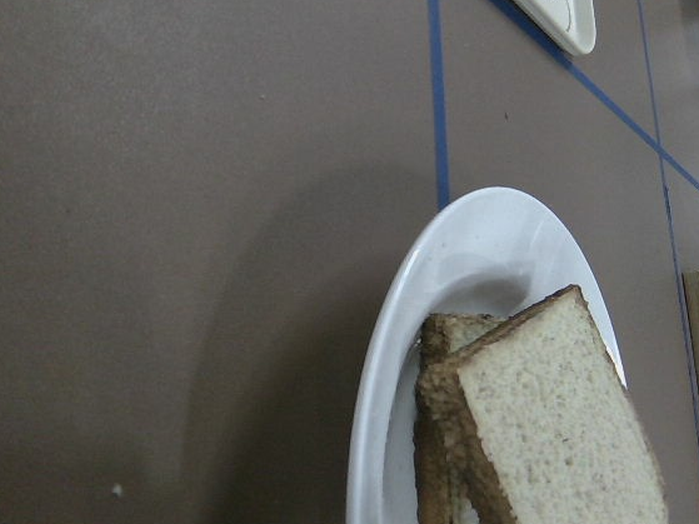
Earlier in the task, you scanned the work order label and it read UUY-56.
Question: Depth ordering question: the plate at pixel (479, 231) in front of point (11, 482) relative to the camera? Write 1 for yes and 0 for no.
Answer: 0

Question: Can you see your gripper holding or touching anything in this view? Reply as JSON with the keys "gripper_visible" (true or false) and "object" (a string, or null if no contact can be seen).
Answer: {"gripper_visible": false, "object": null}

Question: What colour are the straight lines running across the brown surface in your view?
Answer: Blue

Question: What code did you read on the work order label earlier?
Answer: UUY-56

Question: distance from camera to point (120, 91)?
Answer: Approximately 15.7 cm.

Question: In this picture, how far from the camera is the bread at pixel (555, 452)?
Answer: Approximately 17.5 cm.

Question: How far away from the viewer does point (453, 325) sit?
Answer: Approximately 17.5 cm.

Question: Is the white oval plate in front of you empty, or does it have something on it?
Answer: The plate is not empty; it has sliced bread on it.

